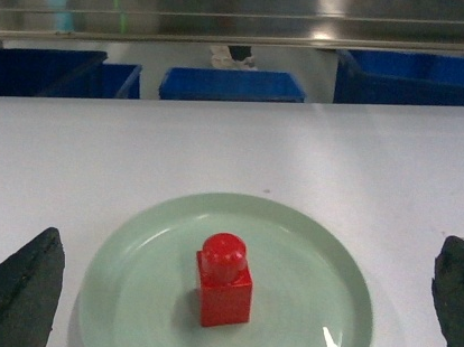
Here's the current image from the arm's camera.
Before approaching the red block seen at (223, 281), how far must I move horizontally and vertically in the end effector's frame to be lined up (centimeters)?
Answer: You'd move 0.2 centimetres left and 13.3 centimetres down.
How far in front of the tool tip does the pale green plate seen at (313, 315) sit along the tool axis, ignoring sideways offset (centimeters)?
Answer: The pale green plate seen at (313, 315): 11.9 centimetres.
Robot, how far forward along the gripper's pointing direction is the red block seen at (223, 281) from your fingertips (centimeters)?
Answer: 11.2 centimetres more.
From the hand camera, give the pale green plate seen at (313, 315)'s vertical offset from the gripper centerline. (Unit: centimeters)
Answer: Just 17.1 centimetres down.
